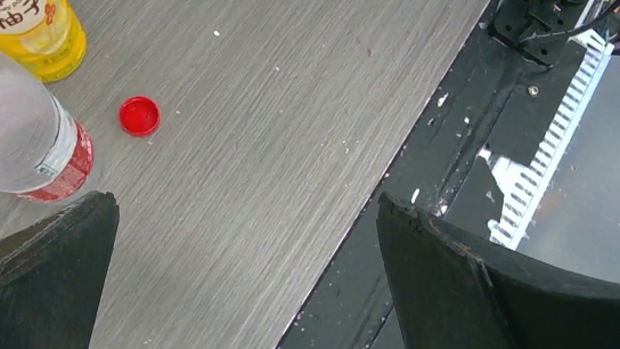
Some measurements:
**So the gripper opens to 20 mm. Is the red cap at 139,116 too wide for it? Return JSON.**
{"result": true}

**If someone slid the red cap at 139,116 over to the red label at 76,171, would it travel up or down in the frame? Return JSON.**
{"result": "down"}

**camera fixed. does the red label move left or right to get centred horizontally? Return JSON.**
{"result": "right"}

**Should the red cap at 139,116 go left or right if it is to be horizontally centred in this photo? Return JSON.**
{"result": "right"}

